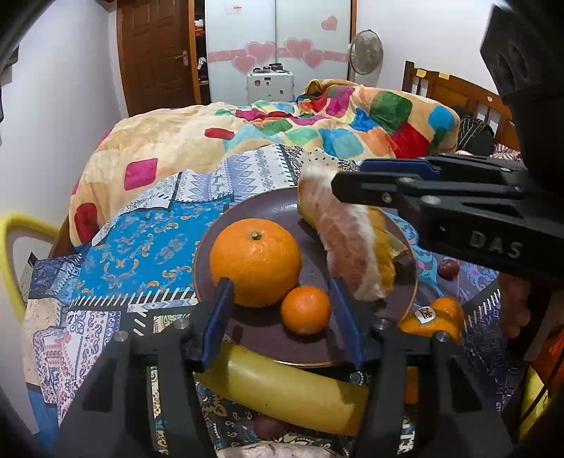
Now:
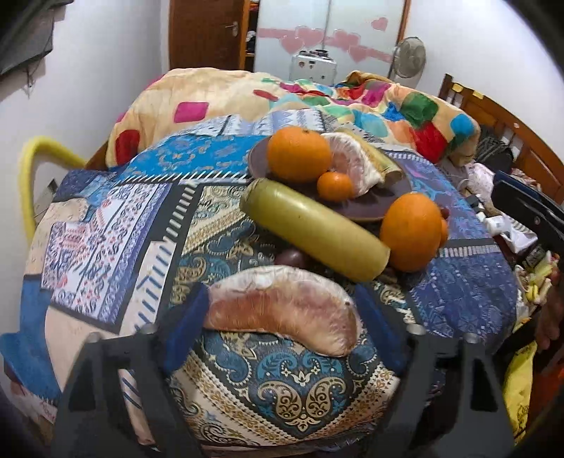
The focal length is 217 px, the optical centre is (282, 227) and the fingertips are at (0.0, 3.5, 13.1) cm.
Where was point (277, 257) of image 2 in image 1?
[255, 419]
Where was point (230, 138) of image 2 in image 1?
[175, 222]
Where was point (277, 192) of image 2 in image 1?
[230, 362]
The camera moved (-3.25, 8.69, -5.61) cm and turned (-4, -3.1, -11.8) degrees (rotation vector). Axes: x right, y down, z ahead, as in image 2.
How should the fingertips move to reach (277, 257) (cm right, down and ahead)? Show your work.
Same point in image 1: (255, 419)
Lens distortion: too large to triangulate
Depth by eye: about 15.5 cm
Right of the camera = (x - centre x) * depth / focal length = (277 - 282) * 15.5 / 217 = -0.4 cm
Down from the camera = (y - centre y) * depth / focal length = (257 - 227) * 15.5 / 217 = 2.1 cm
Offset = (right, down, depth) - fingertips = (-0.4, 2.1, 15.5) - (0.0, 3.5, 13.1) = (-0.4, -1.4, 2.4) cm
Between the fingers? no
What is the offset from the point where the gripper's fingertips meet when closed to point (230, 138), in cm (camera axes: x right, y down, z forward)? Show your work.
Same point in image 1: (175, 222)
Lens distortion: too large to triangulate
Depth by eye: about 29.1 cm
Right of the camera: about -7.7 cm
Down from the camera: about -13.0 cm
Offset = (right, down, depth) - fingertips = (-7.7, -13.0, 29.1) - (0.0, 3.5, 13.1) = (-7.7, -16.5, 16.0) cm
Between the fingers? no
